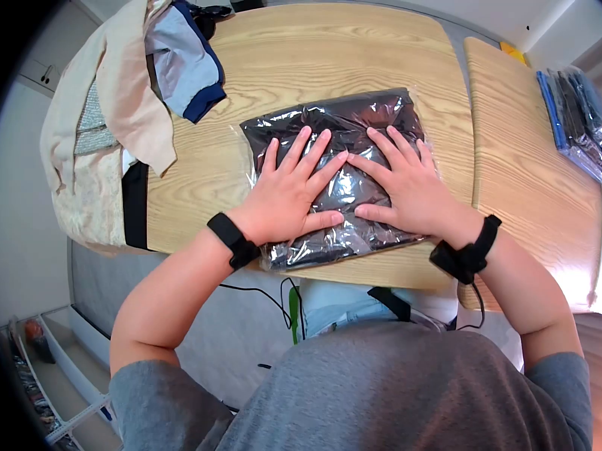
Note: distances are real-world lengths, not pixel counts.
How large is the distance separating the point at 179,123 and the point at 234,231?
0.976 ft

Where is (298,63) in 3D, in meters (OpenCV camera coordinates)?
(-0.015, -0.283, 0.332)

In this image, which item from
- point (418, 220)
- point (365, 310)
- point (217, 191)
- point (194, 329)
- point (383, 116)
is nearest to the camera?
point (418, 220)

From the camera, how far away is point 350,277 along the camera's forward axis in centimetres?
30.9

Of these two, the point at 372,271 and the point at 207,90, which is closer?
the point at 372,271

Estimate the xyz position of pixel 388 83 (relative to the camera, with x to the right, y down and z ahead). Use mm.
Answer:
(133, -237, 307)

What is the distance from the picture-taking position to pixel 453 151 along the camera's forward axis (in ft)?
0.94

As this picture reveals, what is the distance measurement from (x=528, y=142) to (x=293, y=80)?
17.39 inches

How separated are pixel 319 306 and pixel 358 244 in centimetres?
28.3

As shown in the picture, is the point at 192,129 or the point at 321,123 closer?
the point at 321,123

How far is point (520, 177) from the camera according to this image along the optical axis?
0.25 meters

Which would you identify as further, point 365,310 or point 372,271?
point 365,310

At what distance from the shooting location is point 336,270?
309 mm

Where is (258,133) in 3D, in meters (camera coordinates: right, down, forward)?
(-0.061, -0.126, 0.298)

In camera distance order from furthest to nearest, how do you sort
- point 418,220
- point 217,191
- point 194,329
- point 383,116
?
point 194,329 → point 217,191 → point 383,116 → point 418,220

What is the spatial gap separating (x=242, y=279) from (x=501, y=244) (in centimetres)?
110.6

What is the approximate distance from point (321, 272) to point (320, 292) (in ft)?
0.79

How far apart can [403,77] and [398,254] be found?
29.7 cm

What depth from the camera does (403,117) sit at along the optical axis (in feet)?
0.91

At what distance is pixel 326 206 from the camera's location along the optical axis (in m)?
0.29

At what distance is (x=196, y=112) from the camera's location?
1.169 ft

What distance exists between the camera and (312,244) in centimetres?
28.8

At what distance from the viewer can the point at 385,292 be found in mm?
441
